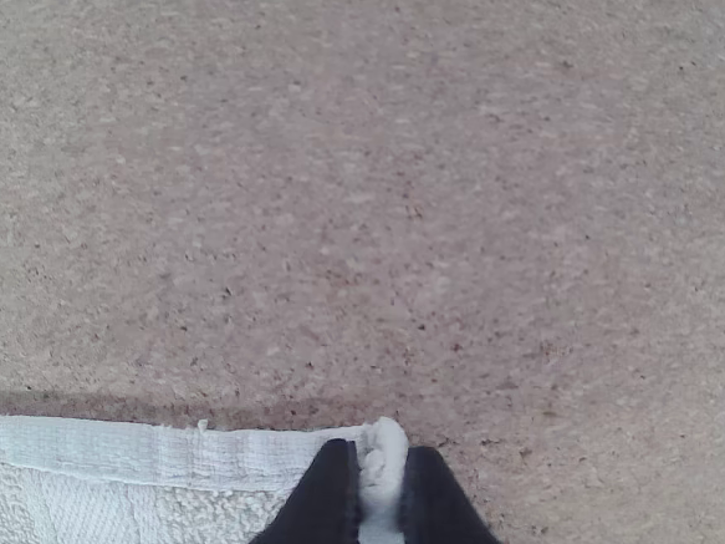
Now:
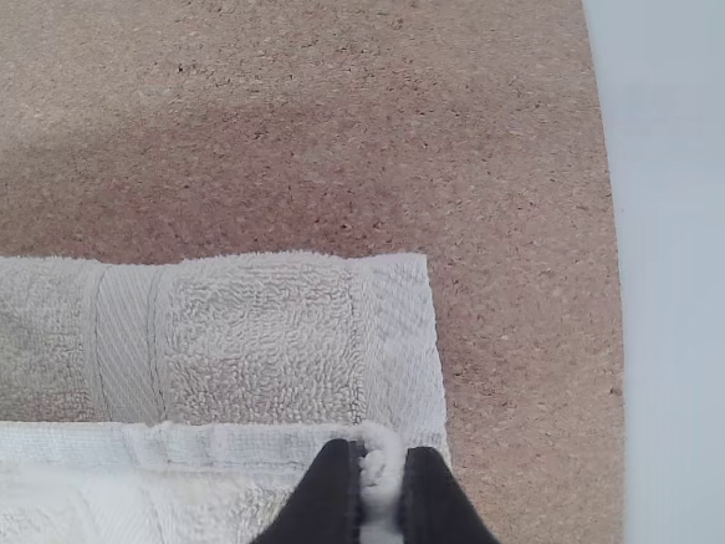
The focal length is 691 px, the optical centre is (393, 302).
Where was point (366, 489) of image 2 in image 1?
moved
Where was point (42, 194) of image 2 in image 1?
out of view
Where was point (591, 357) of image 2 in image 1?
out of view
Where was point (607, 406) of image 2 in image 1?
out of view
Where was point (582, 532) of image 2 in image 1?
out of view
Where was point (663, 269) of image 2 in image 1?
out of view
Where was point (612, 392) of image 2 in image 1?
out of view
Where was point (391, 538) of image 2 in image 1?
moved
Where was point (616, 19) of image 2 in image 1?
out of view
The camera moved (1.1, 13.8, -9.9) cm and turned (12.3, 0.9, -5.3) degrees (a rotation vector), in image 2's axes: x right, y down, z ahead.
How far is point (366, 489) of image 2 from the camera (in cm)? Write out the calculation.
Same point in image 1: it moved, so can't triangulate
Depth ≈ 9.5 cm
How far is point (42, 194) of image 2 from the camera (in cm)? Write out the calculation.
Same point in image 1: out of view, so can't triangulate
Depth ≈ 18.5 cm
